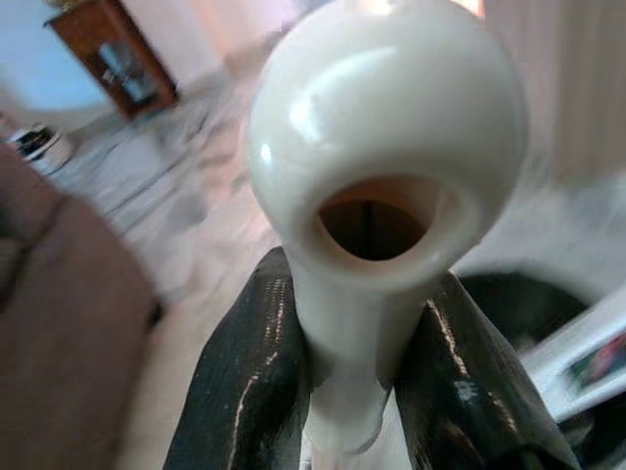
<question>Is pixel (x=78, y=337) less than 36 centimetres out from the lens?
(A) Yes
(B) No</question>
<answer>B</answer>
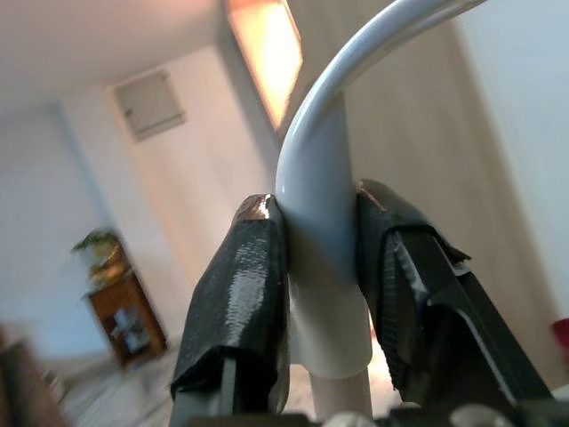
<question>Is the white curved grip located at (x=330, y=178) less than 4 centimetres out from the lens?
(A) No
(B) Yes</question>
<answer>A</answer>
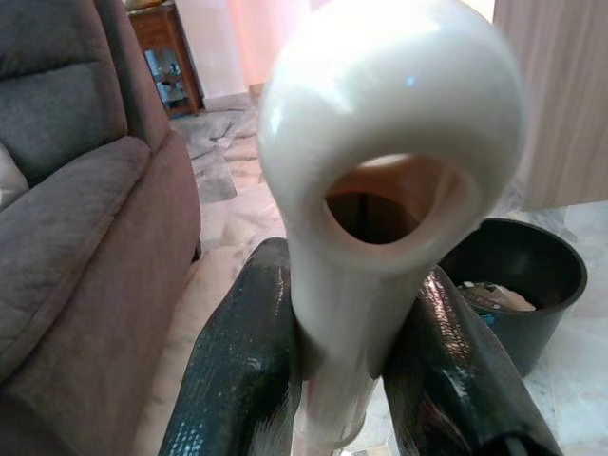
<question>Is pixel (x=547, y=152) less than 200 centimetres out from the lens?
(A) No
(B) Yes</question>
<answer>B</answer>
